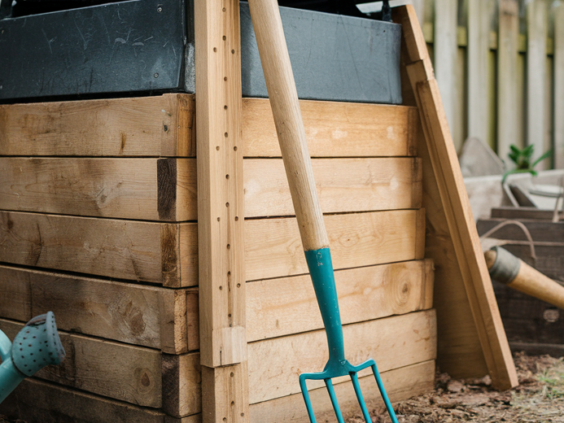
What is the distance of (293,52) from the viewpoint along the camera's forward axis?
1.90 meters

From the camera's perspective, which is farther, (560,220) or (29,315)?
(560,220)

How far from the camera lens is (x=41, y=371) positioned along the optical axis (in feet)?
6.90

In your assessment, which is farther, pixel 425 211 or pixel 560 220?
pixel 560 220

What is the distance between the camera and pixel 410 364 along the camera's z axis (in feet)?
7.53

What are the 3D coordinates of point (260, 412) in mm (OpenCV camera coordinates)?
(-52, 524, 1908)

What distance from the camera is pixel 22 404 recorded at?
2.14 m

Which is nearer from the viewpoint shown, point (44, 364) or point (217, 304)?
point (44, 364)

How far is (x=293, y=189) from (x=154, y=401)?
24.4 inches

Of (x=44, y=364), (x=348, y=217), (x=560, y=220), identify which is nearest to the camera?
(x=44, y=364)

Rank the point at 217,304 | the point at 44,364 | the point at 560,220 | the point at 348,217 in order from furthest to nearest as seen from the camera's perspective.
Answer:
the point at 560,220, the point at 348,217, the point at 217,304, the point at 44,364

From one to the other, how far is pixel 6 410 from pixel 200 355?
774mm

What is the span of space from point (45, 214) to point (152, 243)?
45 cm

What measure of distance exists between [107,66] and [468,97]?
8.42ft

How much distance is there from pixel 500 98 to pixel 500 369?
7.34 feet

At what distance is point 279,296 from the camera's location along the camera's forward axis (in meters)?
1.92

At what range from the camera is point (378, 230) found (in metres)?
2.19

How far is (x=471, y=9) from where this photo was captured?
12.7 ft

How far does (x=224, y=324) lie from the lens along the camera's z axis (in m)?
1.75

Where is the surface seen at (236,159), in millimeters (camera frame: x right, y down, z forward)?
(-109, -126, 1770)

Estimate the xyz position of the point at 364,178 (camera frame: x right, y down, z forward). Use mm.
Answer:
(246, -99, 2138)

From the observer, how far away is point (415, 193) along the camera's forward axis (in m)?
2.33

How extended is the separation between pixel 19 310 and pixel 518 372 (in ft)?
5.52
